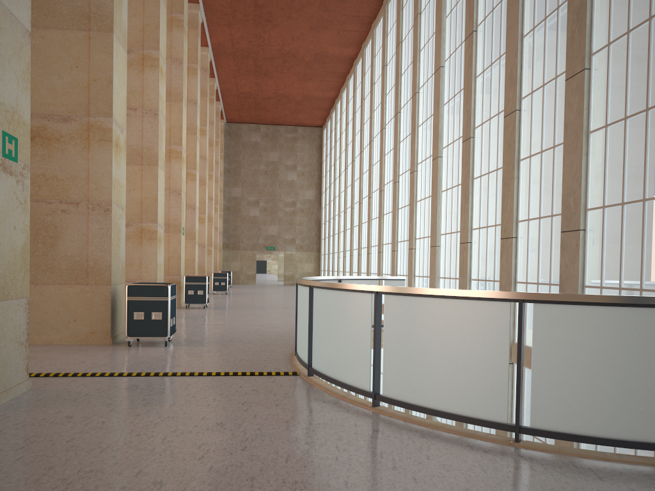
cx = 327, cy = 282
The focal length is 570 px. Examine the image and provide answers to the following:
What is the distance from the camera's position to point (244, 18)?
35.0 m

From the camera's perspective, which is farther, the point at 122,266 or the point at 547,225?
the point at 122,266

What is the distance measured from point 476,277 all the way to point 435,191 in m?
5.18

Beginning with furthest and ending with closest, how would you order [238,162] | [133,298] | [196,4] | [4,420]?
1. [238,162]
2. [196,4]
3. [133,298]
4. [4,420]

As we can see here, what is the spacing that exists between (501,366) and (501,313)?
62cm

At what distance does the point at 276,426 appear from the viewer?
7137 mm

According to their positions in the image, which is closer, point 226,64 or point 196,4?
point 196,4

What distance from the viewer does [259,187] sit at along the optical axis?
201 feet

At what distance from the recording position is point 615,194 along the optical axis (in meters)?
11.4

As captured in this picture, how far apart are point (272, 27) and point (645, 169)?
30.8m

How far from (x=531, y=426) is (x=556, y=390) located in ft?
1.68

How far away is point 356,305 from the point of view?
8552mm

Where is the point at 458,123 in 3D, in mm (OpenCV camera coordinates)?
(4727, -5745, 20455)

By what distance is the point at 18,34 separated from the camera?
8.36m

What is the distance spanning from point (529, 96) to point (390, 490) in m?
13.1

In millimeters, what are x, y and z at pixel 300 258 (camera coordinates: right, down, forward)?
(-2978, -2629, 61998)

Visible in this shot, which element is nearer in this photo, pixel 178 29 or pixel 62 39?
pixel 62 39

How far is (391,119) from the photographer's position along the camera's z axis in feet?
100.0

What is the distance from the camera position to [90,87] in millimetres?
13827

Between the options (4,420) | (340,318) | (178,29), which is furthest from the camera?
(178,29)

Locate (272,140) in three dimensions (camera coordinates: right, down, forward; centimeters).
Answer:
(-599, -1540, 6125)

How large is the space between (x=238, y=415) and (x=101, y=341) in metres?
7.74

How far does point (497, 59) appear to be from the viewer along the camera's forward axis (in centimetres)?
1712
